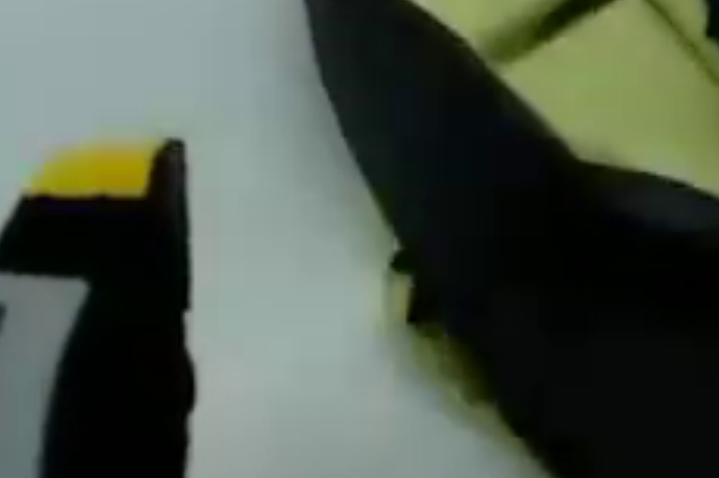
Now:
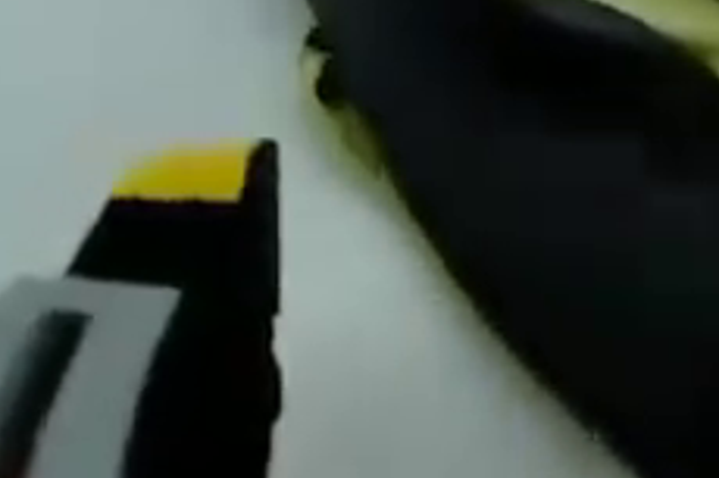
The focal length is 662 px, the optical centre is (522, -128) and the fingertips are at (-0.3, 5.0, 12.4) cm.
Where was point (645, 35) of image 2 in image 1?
out of view
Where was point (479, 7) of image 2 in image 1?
[561, 204]
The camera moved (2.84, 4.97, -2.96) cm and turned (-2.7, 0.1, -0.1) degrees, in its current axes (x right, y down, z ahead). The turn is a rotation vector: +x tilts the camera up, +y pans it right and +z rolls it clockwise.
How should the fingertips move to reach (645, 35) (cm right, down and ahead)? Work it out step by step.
Same point in image 1: out of view, so can't triangulate
Depth ~ 20.7 cm
Right of the camera ~ 4.0 cm
Down from the camera ~ 5.3 cm
Offset = (right, down, depth) - fingertips = (4.0, 5.3, 20.7) - (-0.3, 5.0, 12.4) = (4.3, 0.3, 8.3) cm
Between the fingers? no
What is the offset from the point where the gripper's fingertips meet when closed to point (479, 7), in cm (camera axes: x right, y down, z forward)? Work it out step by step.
Same point in image 1: (561, 204)
Lens distortion: too large to triangulate
Depth ~ 20.3 cm
Right of the camera = (x - centre x) * depth / focal length = (479 - 522) * 20.3 / 662 = -1.3 cm
Down from the camera = (y - centre y) * depth / focal length = (7 - (-128)) * 20.3 / 662 = 4.1 cm
Offset = (right, down, depth) - fingertips = (-1.3, 4.1, 20.3) - (-0.3, 5.0, 12.4) = (-1.0, -0.9, 7.9) cm
Between the fingers? no
